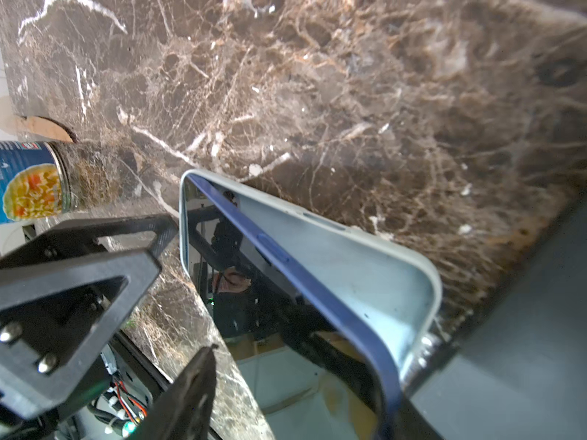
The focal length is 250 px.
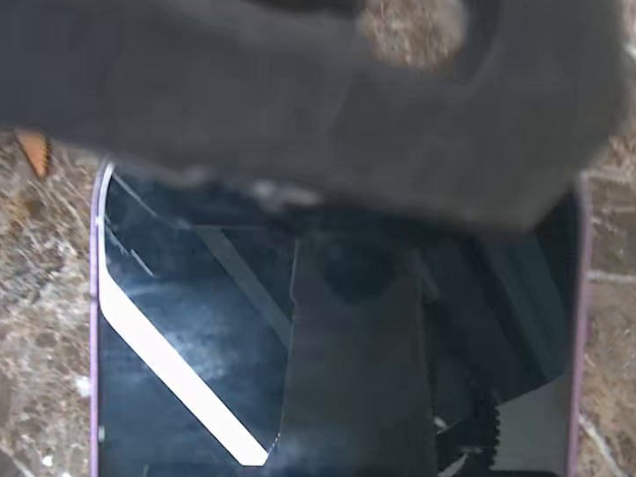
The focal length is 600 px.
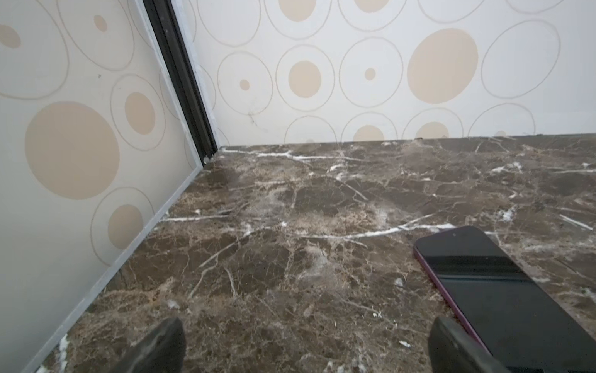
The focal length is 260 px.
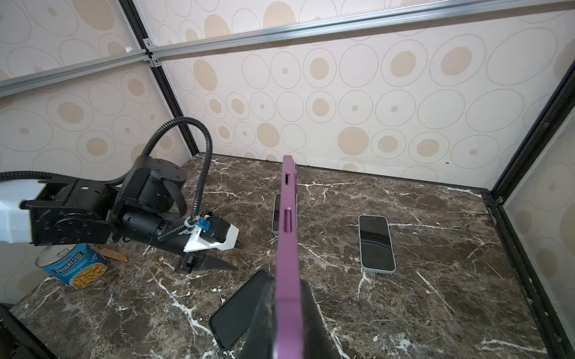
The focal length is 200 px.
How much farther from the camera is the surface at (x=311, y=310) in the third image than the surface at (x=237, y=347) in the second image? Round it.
0.14 m

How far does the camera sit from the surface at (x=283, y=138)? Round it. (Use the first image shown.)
~0.12 m

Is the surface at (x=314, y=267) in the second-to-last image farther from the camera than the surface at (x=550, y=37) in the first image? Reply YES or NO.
YES

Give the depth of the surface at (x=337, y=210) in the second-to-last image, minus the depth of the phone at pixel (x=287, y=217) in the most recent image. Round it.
0.22 m

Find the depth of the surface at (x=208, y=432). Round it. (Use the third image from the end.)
~0.08 m

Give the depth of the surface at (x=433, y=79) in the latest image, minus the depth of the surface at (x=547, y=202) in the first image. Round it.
0.43 m

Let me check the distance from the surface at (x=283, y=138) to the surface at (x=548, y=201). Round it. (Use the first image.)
~0.10 m

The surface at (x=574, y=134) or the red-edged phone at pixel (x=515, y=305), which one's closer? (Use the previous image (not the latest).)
the red-edged phone at pixel (x=515, y=305)

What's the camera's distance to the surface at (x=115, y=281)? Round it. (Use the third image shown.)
~0.28 m

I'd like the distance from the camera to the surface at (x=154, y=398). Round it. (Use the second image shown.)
~0.08 m

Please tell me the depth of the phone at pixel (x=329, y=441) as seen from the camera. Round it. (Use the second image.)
~0.08 m

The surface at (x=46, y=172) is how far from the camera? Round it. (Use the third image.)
~0.28 m

